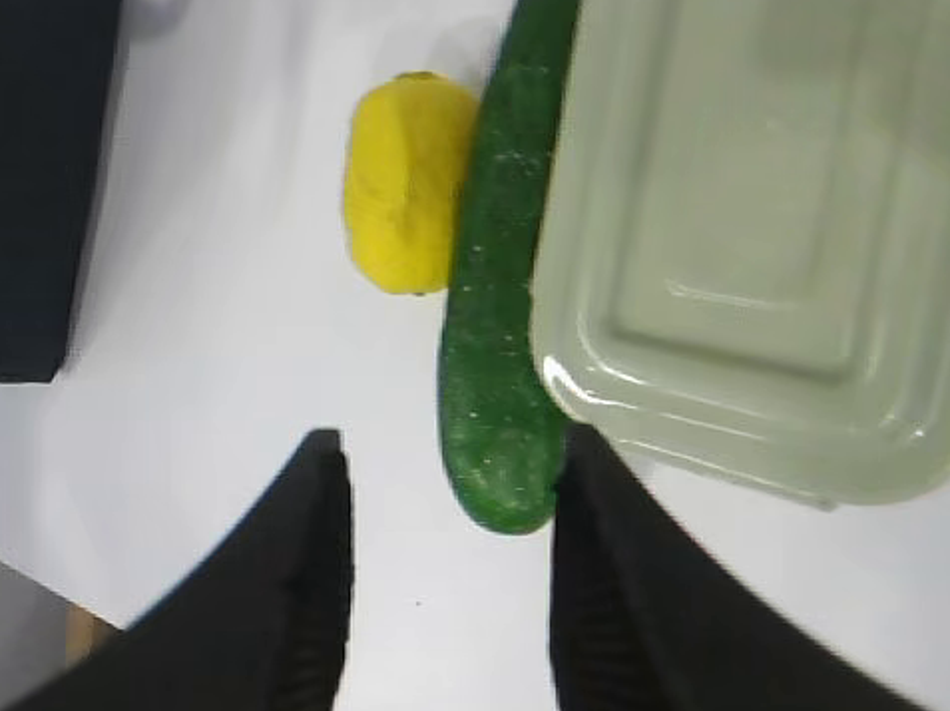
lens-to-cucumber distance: 27 cm.
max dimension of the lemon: 7 cm.
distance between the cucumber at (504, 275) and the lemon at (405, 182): 4 cm.
